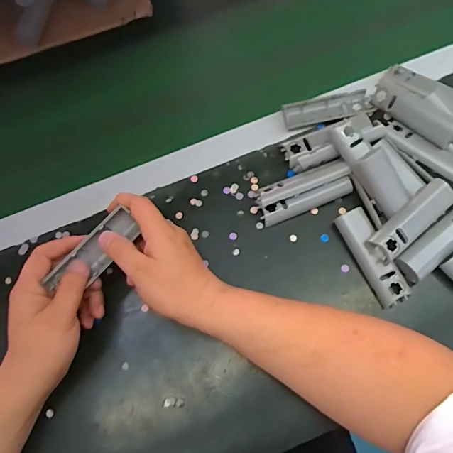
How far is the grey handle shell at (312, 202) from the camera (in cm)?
43.3
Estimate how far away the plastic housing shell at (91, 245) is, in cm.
38.0
